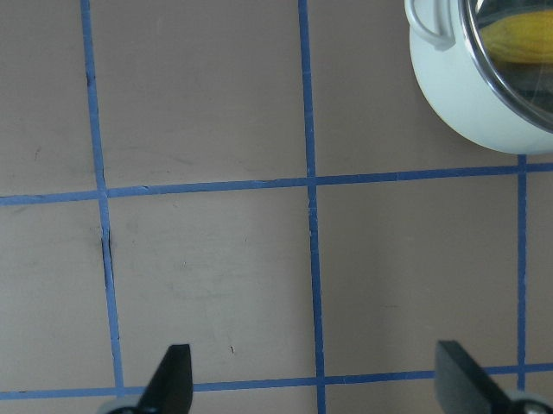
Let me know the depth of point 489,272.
approximately 464 mm

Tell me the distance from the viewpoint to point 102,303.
approximately 469 mm

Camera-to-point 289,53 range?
approximately 443 mm

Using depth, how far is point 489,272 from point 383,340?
approximately 147 mm

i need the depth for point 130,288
approximately 468 mm

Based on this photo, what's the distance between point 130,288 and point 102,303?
approximately 39 mm

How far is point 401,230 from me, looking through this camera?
approximately 460 mm

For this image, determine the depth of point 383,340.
approximately 472 mm

